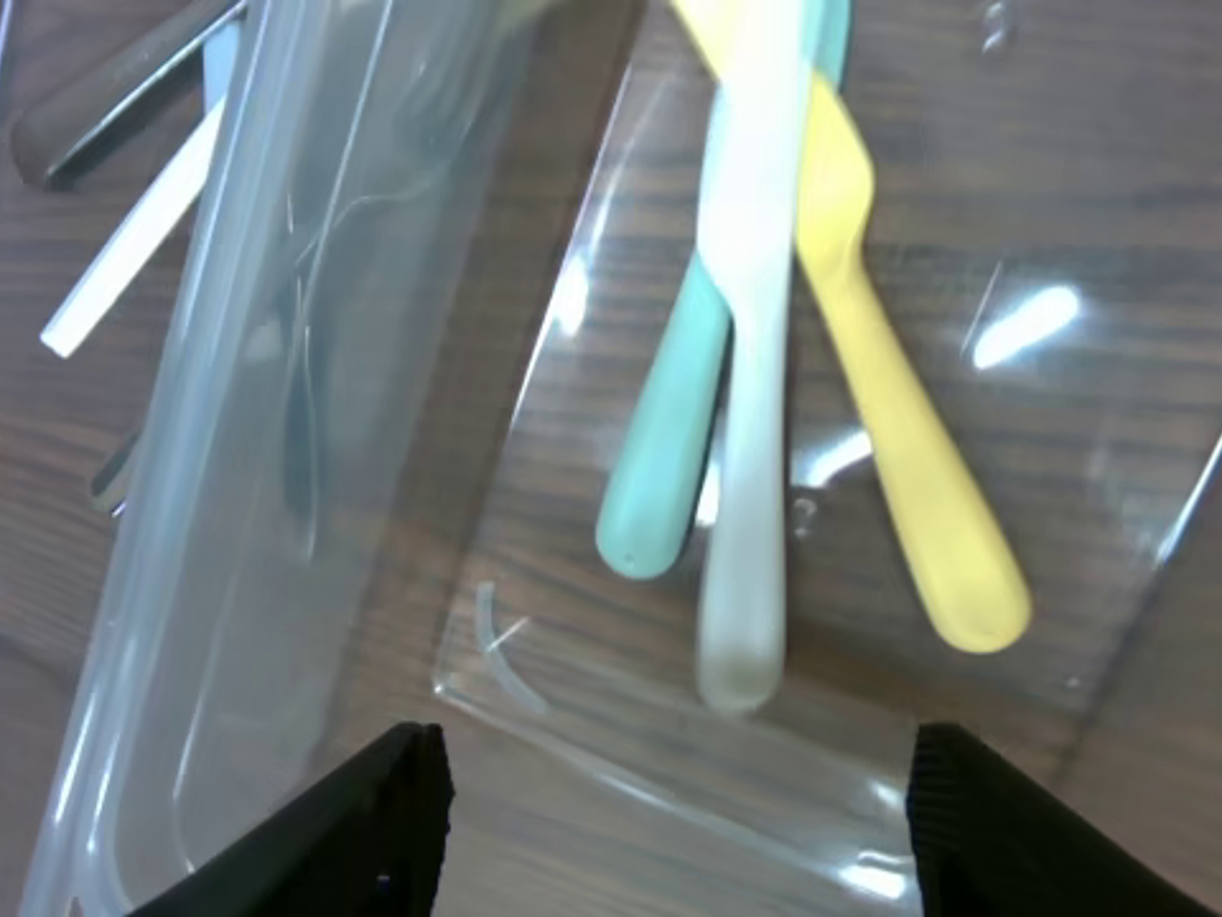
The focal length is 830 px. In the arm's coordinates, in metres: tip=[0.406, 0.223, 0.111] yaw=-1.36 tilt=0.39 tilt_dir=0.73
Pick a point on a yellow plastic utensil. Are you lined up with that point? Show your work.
Yellow plastic utensil: pixel (961, 559)
Going straight down, the gripper lands at: (760, 553)
Gap right in the picture ~ 0.046 m
Gap up in the picture ~ 0.004 m
Picture right, in the arm's axes = (cos(yaw), sin(yaw)) = (cos(-1.36), sin(-1.36)) = (0.209, -0.978)
Picture up, in the arm's axes = (-sin(yaw), cos(yaw)) = (0.978, 0.209)
Move = gap right * picture right + gap up * picture up = 0.046 * (0.209, -0.978) + 0.004 * (0.978, 0.209) = (0.014, -0.044) m
Goal = tip + move = (0.406, 0.223) + (0.014, -0.044) = (0.420, 0.179) m
Distance to move = sqrt(0.014**2 + (-0.044)**2) = 0.046 m
Lined up (within 0.02 m)? 0.046 >= 0.02, so no
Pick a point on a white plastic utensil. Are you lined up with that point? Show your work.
White plastic utensil: pixel (752, 177)
Going straight down, the gripper lands at: (760, 553)
Gap right in the picture ~ -0.002 m
Gap up in the picture ~ 0.088 m
Picture right, in the arm's axes = (cos(yaw), sin(yaw)) = (cos(-1.36), sin(-1.36)) = (0.209, -0.978)
Picture up, in the arm's axes = (-sin(yaw), cos(yaw)) = (0.978, 0.209)
Move = gap right * picture right + gap up * picture up = -0.002 * (0.209, -0.978) + 0.088 * (0.978, 0.209) = (0.086, 0.020) m
Goal = tip + move = (0.406, 0.223) + (0.086, 0.020) = (0.492, 0.243) m
Distance to move = sqrt(0.086**2 + 0.020**2) = 0.088 m
Lined up (within 0.02 m)? 0.088 >= 0.02, so no
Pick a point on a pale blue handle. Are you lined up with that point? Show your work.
Pale blue handle: pixel (655, 482)
Going straight down, the gripper lands at: (760, 553)
Gap right in the picture ~ -0.027 m
Gap up in the picture ~ 0.017 m
Picture right, in the arm's axes = (cos(yaw), sin(yaw)) = (cos(-1.36), sin(-1.36)) = (0.209, -0.978)
Picture up, in the arm's axes = (-sin(yaw), cos(yaw)) = (0.978, 0.209)
Move = gap right * picture right + gap up * picture up = -0.027 * (0.209, -0.978) + 0.017 * (0.978, 0.209) = (0.011, 0.030) m
Goal = tip + move = (0.406, 0.223) + (0.011, 0.030) = (0.417, 0.253) m
Distance to move = sqrt(0.011**2 + 0.030**2) = 0.032 m
Lined up (within 0.02 m)? 0.032 >= 0.02, so no
